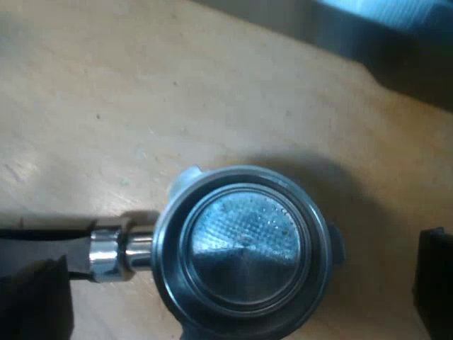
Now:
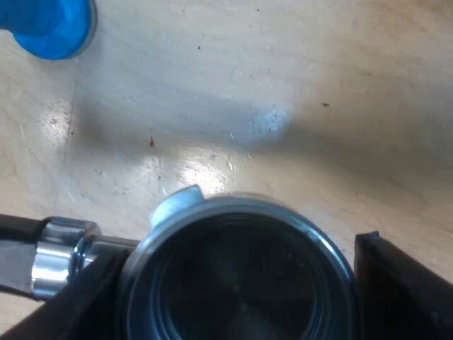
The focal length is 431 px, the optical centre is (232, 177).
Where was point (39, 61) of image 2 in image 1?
out of view
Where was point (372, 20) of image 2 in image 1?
[308, 115]
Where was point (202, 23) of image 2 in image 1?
[106, 88]
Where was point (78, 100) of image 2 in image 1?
out of view
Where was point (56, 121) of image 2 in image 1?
out of view
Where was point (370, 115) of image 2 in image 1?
hidden
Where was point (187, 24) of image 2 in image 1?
[87, 86]
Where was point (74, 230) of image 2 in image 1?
moved
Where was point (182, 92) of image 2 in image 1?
[69, 166]
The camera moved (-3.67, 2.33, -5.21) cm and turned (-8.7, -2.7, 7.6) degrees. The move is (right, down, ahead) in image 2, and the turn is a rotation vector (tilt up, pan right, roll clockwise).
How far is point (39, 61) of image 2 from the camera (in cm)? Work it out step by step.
Same point in image 1: out of view, so can't triangulate
Estimated depth ≈ 26.2 cm
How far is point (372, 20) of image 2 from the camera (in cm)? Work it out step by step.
Same point in image 1: (308, 115)
Lens distortion: small
Corrected for the turn = (308, 115) rotated by (8.7, 2.7, -7.6) degrees = (318, 34)
Disparity in x = 318 − 372 = -54 px
Pixels from centre = 318 − 232 = 86 px
Depth = (focal length × move right − pixels from centre × move ahead) / disparity = (431 × (-3.67) − 86 × (-5.21)) / (-54) = (-1581.77 − (-448.06)) / (-54) = -1133.71 / (-54) = 21.0 cm
